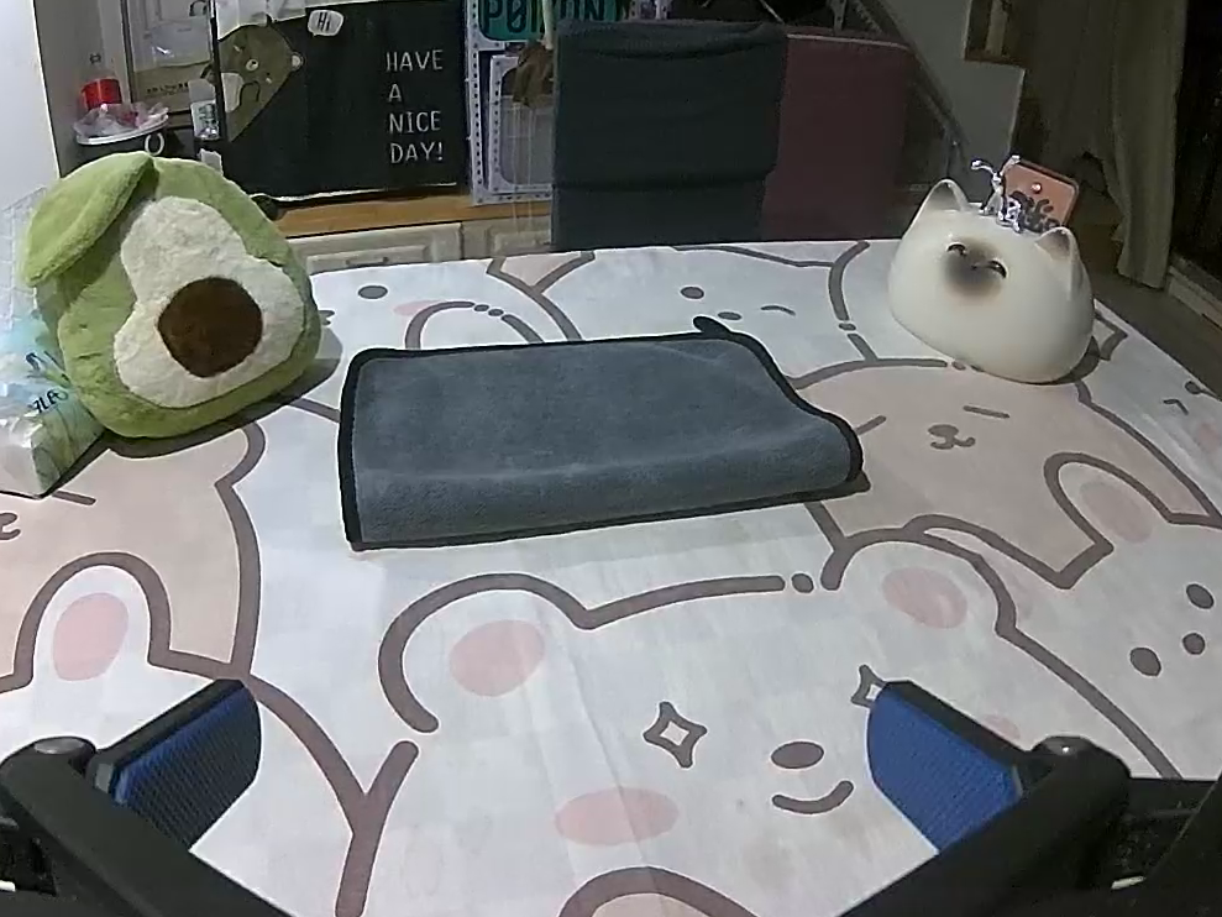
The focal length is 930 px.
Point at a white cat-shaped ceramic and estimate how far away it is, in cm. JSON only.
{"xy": [1001, 300], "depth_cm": 62.2}
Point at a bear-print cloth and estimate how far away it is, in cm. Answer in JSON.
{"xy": [617, 729], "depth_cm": 39.5}
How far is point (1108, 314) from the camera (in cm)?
75.7
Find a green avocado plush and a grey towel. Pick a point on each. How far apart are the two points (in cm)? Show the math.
Green avocado plush: at (178, 305), depth ≈ 52.8 cm
Grey towel: at (459, 445), depth ≈ 54.1 cm
Difference across the image ≈ 19.6 cm
Depth difference = 54.1 - 52.8 = 1.3 cm
Straight-line distance = sqrt(difference across the image^2 + depth difference^2) = sqrt(19.6^2 + 1.3^2) = 19.6 cm
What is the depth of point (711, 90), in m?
1.33
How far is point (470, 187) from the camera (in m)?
2.25
